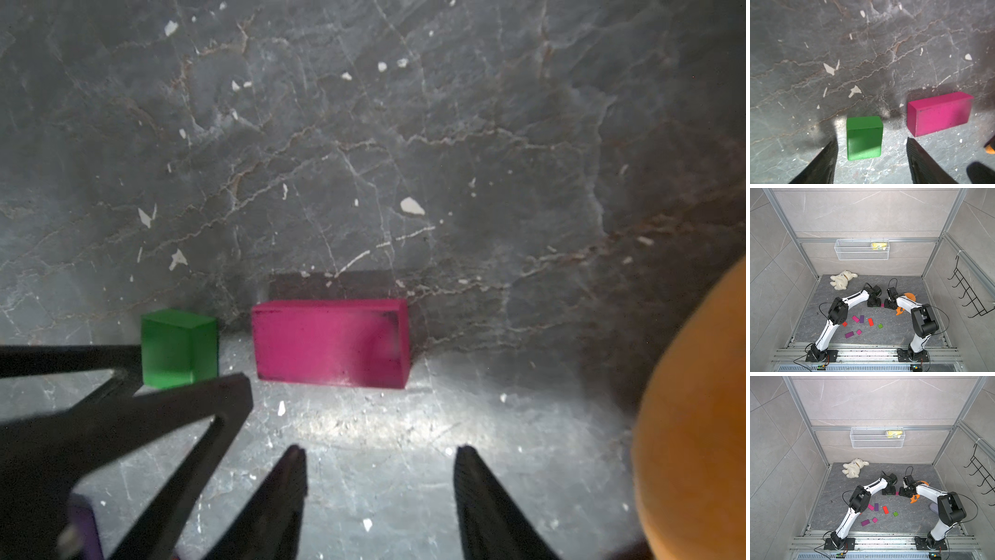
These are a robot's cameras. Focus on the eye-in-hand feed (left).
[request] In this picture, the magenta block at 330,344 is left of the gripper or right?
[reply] Left
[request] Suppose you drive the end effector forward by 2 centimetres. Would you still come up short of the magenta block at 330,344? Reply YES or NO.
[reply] YES
